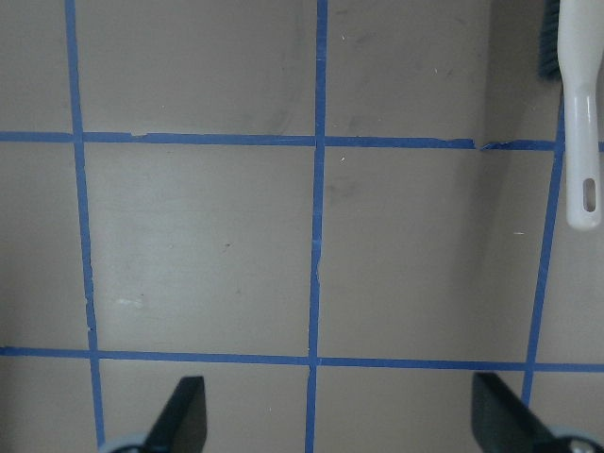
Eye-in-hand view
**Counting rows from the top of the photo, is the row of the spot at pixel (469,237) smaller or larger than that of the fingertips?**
smaller

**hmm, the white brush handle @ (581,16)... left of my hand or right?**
right

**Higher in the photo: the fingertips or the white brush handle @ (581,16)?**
the white brush handle @ (581,16)

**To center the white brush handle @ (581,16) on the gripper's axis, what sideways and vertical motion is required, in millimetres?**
right 217, up 213

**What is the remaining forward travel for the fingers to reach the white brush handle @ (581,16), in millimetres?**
217

